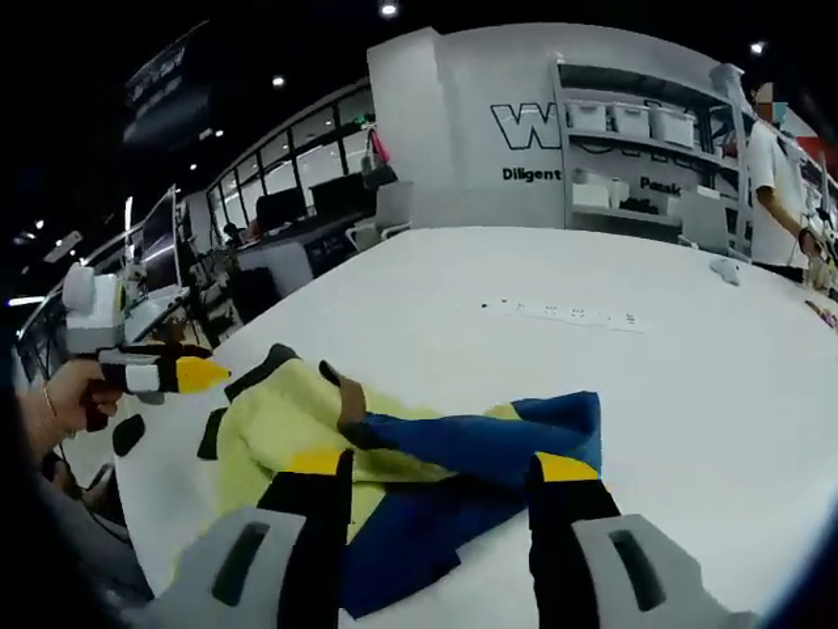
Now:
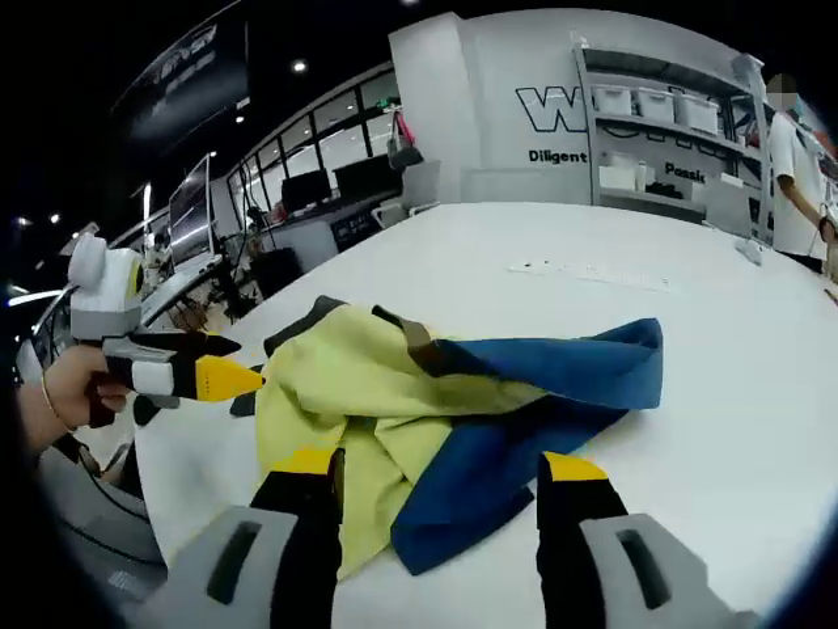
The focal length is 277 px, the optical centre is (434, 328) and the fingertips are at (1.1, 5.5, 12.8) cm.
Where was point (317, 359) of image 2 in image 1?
[269, 414]
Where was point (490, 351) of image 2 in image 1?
[413, 431]
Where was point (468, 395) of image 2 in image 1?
[399, 464]
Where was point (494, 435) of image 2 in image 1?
[423, 502]
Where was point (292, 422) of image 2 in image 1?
[250, 472]
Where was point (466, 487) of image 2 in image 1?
[399, 547]
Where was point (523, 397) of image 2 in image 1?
[448, 471]
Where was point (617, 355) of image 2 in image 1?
[545, 440]
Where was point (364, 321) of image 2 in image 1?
[310, 379]
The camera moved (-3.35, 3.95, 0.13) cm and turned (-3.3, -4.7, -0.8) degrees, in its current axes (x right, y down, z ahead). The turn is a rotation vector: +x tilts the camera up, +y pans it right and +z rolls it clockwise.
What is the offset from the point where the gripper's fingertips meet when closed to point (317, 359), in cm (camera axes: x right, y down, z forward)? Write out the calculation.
In image 1: (269, 414)
Lens distortion: too large to triangulate
Depth by eye ≈ 24.1 cm
Right of the camera ≈ -10.9 cm
Down from the camera ≈ 2.9 cm
From the fingertips = (right, down, depth) - fingertips = (-10.9, 2.9, 24.1) - (1.1, 5.5, 12.8) = (-12.0, -2.6, 11.3) cm
Between the fingers? no
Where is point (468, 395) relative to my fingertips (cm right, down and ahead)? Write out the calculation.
In image 1: (399, 464)
Lens distortion: too large to triangulate
Depth by eye ≈ 18.8 cm
Right of the camera ≈ 2.3 cm
Down from the camera ≈ 4.7 cm
From the fingertips = (right, down, depth) - fingertips = (2.3, 4.7, 18.8) - (1.1, 5.5, 12.8) = (1.2, -0.8, 6.0) cm
Between the fingers? no
